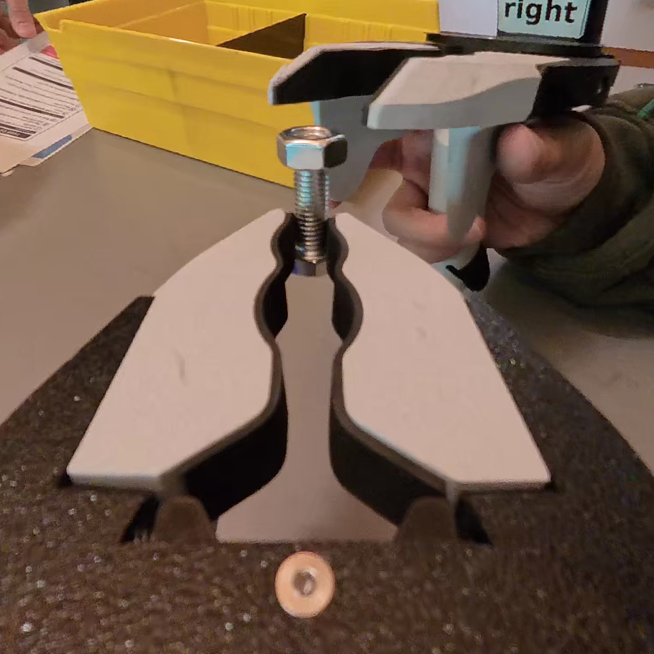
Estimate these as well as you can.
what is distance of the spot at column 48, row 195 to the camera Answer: 0.352 m.
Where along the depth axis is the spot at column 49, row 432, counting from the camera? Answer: 0.070 m.
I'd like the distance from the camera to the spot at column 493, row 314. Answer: 0.092 m.
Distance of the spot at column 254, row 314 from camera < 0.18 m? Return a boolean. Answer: True
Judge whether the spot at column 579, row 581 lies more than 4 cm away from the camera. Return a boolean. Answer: True
